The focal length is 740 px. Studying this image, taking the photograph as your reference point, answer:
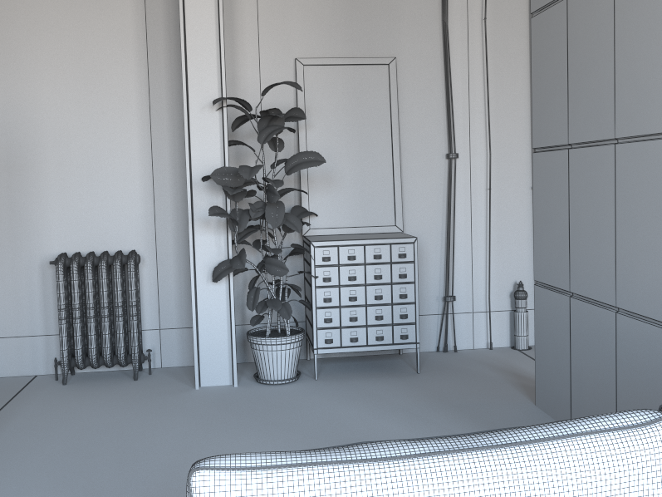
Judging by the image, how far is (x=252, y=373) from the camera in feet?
18.7

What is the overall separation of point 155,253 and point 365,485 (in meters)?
4.69

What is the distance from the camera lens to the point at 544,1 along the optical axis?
14.0 ft

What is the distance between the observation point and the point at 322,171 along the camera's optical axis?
19.3 feet

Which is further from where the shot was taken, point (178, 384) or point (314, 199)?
point (314, 199)

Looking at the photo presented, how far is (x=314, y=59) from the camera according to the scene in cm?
585

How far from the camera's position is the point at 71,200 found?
5.76 metres

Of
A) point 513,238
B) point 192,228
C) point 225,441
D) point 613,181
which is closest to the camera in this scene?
point 613,181

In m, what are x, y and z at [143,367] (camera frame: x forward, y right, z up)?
(5.94, -1.50, -0.95)

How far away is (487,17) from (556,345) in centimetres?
300

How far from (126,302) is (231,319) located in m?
1.01

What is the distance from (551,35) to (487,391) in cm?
236

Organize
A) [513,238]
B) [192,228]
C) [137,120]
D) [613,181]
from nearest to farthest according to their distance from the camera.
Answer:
[613,181] → [192,228] → [137,120] → [513,238]

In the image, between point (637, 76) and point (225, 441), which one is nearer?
point (637, 76)

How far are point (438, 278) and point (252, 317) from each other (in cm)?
167

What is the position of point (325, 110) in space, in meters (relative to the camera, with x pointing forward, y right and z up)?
(5.88, -0.05, 1.10)

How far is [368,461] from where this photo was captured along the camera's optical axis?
4.83ft

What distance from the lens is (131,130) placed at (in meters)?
5.77

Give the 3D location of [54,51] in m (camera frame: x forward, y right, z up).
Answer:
(5.65, -2.13, 1.52)

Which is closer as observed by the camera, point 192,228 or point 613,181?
point 613,181

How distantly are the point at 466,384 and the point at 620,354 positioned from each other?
68.4 inches

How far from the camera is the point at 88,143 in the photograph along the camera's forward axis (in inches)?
226

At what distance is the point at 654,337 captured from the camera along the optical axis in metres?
3.28
